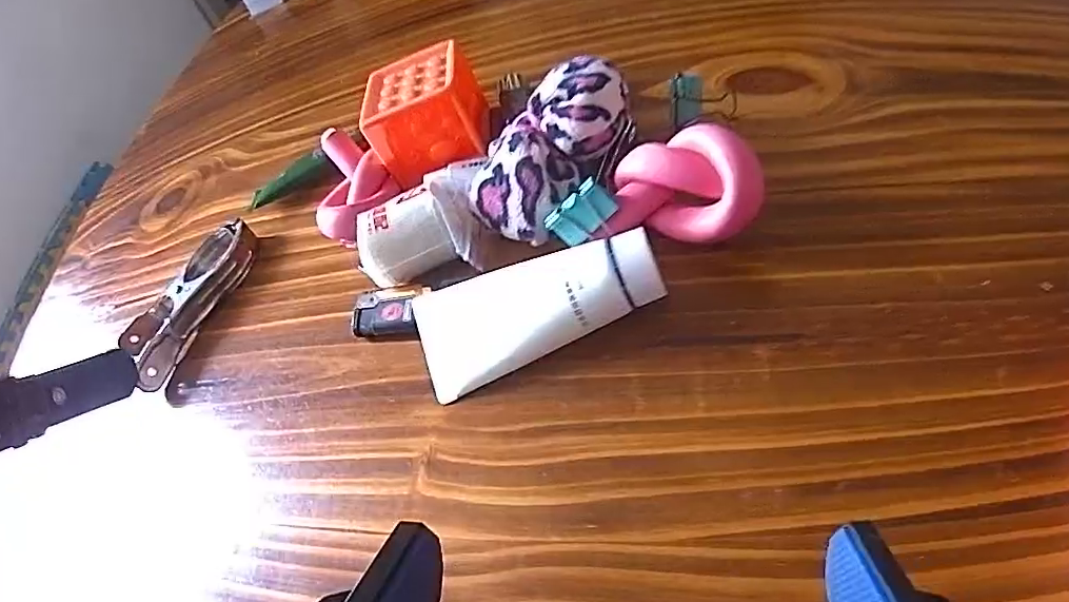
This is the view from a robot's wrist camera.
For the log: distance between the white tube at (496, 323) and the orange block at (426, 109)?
12.4 cm or so.

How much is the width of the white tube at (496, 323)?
Just about 3.5 cm.

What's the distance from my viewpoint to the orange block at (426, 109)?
I'd estimate 28.4 cm.

